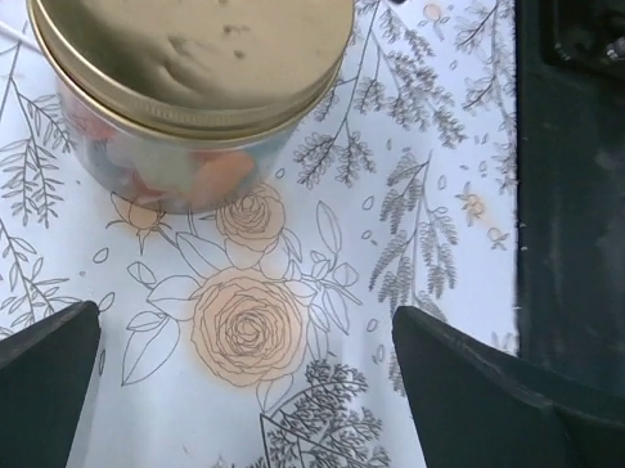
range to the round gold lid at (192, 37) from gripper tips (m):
0.077
